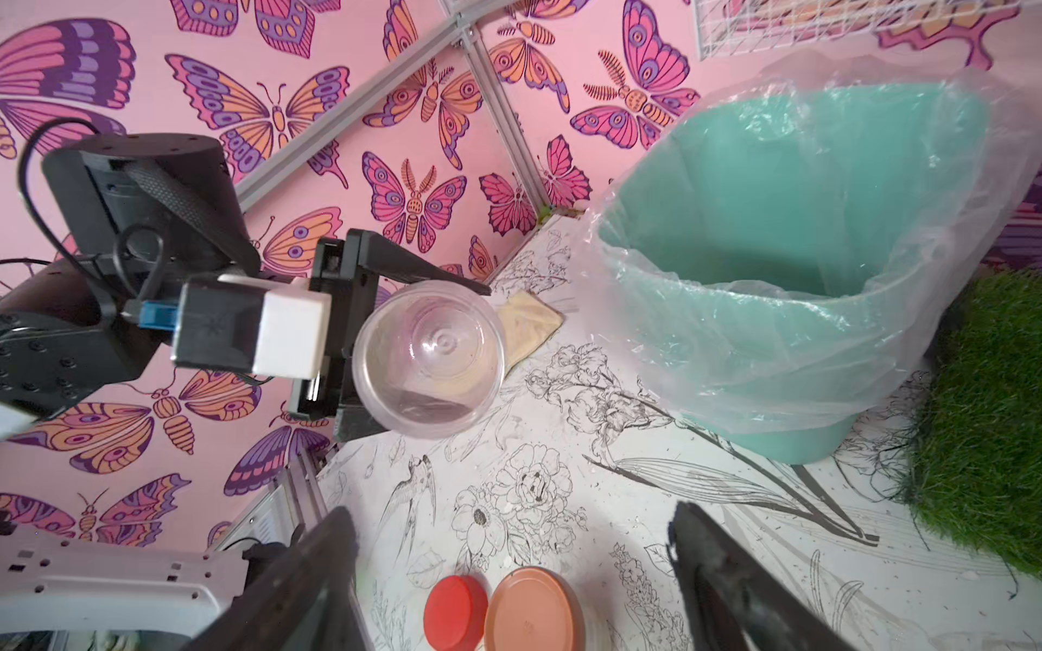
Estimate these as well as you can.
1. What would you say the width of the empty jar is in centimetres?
6.7 cm
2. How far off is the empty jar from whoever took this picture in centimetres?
17.6 cm
